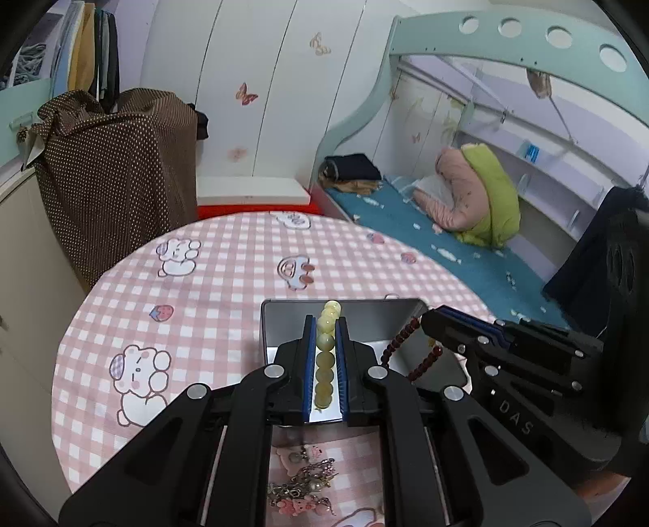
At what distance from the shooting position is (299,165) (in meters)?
1.480

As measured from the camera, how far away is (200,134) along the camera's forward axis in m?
1.016

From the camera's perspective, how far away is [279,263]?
32.0 cm

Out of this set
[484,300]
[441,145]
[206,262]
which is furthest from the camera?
[441,145]

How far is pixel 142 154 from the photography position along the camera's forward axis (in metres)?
0.481

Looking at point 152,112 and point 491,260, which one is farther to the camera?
point 491,260

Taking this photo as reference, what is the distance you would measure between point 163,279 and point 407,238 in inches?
41.17

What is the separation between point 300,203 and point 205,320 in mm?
1121

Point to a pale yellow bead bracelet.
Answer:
(325, 365)

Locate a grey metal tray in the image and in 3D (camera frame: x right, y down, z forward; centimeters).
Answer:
(284, 320), at (-3.3, 4.9, 19.6)

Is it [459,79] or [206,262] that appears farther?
[459,79]

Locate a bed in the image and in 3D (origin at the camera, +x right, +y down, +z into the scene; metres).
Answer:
[446, 243], at (0.635, -0.087, 1.188)

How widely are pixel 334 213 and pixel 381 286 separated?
1015 mm

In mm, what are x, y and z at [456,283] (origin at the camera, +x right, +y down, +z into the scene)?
(221, 39, 376)

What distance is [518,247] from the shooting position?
4.462ft

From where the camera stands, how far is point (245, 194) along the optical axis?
1.187m

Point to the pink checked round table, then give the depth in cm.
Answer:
(227, 284), 26.9 cm

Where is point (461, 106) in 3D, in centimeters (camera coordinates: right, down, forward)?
(112.0, -126.1, 152.0)

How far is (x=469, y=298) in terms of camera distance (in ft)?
1.147

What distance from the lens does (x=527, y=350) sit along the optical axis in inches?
4.28

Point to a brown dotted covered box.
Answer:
[114, 178]

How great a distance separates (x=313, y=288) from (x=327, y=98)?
1.374 m
